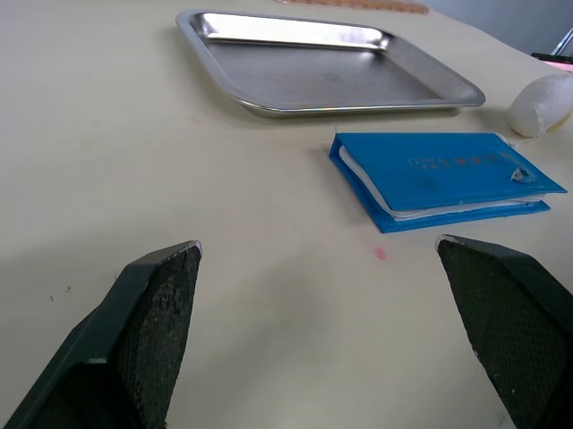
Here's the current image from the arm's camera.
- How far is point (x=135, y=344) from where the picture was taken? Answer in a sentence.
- The depth is 2.4 in.
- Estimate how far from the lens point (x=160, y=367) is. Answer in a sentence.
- It's 2.8 in away.
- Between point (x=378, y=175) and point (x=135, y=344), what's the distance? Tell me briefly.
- Just about 7.7 in.
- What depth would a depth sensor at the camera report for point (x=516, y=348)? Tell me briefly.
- About 2.7 in from the camera.
